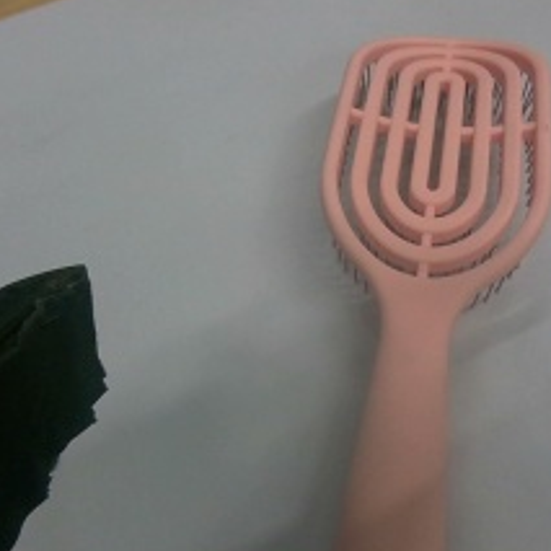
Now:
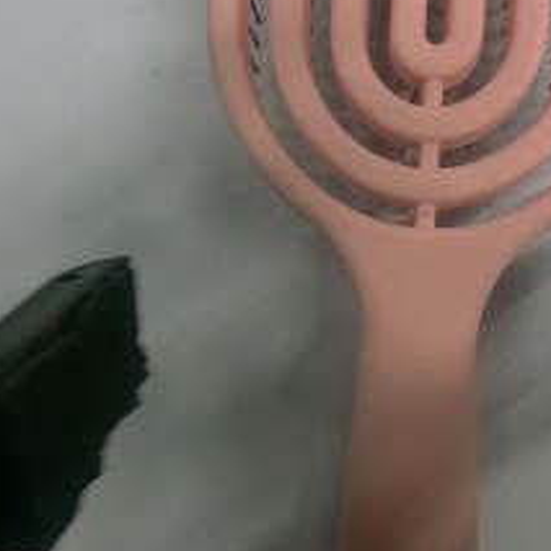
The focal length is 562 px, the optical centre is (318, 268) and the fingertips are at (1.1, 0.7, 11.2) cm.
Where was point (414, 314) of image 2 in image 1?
[413, 322]
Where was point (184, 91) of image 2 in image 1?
[286, 225]
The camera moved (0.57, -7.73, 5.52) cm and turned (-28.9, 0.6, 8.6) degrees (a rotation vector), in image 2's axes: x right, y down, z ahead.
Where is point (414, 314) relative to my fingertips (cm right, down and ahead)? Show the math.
Same point in image 1: (413, 322)
Lens distortion: small
Without the rotation = (413, 322) rotated by (28.9, -0.6, -8.6) degrees = (400, 9)
Parallax in y = 9 - 314 = -305 px
Pixels from centre = 9 - 268 = -259 px
Depth = (focal length × move down - pixels from centre × move ahead) / parallax = (562 × (-7.73) - (-259) × 5.52) / (-305) = (-4344.26 - (-1429.68)) / (-305) = -2914.58 / (-305) = 9.6 cm
Right of the camera = (x - centre x) × depth / focal length = (414 - 318) × 9.6 / 562 = 1.6 cm
Down from the camera = (y - centre y) × depth / focal length = (314 - 268) × 9.6 / 562 = 0.8 cm
From the fingertips = (right, down, depth) - fingertips = (1.6, 0.8, 9.6) - (1.1, 0.7, 11.2) = (0.5, 0.1, -1.6) cm
Would closing now pinch that exact spot? yes
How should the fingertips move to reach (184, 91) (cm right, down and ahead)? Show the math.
Same point in image 1: (286, 225)
Lens distortion: small
Without the rotation = (286, 225) rotated by (28.9, -0.6, -8.6) degrees = (242, -92)
Parallax in y = -92 - 91 = -183 px
Pixels from centre = -92 - 268 = -360 px
Depth = (focal length × move down - pixels from centre × move ahead) / parallax = (562 × (-7.73) - (-360) × 5.52) / (-183) = (-4344.26 - (-1987.2)) / (-183) = -2357.06 / (-183) = 12.9 cm
Right of the camera = (x - centre x) × depth / focal length = (184 - 318) × 12.9 / 562 = -3.1 cm
Down from the camera = (y - centre y) × depth / focal length = (91 - 268) × 12.9 / 562 = -4.1 cm
From the fingertips = (right, down, depth) - fingertips = (-3.1, -4.1, 12.9) - (1.1, 0.7, 11.2) = (-4.2, -4.8, 1.7) cm
Would closing now pinch that exact spot? no
